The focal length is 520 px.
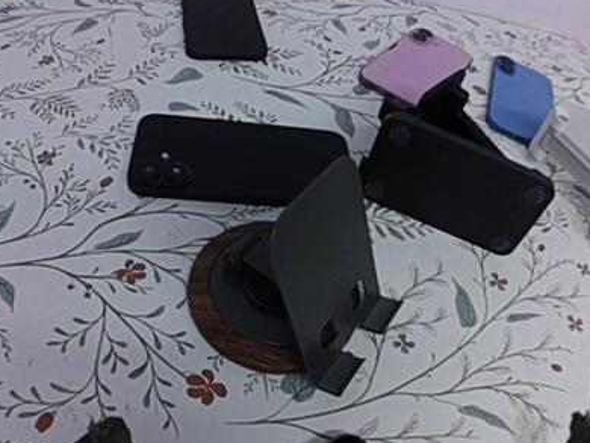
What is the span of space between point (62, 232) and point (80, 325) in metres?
0.06

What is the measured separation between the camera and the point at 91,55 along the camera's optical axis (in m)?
0.39

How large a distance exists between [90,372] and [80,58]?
265 mm

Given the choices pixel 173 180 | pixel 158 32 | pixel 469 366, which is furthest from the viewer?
pixel 158 32

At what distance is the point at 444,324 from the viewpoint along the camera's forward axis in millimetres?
288

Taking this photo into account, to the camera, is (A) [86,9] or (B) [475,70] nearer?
(A) [86,9]

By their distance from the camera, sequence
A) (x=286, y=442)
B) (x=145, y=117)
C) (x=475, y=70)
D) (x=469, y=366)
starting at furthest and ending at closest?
(x=475, y=70) > (x=145, y=117) > (x=469, y=366) > (x=286, y=442)

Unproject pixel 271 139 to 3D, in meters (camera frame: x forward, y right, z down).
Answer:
(0.349, -0.016, -0.056)

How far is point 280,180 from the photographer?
328 millimetres

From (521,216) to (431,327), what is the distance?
0.302 ft

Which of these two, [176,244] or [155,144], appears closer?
[176,244]

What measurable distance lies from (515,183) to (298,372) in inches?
6.57

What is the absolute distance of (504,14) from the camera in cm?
60.1

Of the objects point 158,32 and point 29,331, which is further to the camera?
point 158,32

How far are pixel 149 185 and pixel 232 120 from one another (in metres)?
0.08

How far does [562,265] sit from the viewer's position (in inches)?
13.24

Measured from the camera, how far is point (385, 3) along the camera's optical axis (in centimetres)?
55.3

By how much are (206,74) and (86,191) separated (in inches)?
5.87

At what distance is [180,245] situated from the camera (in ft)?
0.95

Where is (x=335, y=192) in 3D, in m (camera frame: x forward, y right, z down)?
(0.227, 0.018, -0.013)

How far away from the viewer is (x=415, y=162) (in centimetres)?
30.6

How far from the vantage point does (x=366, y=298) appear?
0.27 metres

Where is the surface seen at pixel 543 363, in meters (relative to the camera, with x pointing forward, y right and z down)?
(0.281, 0.149, 0.089)
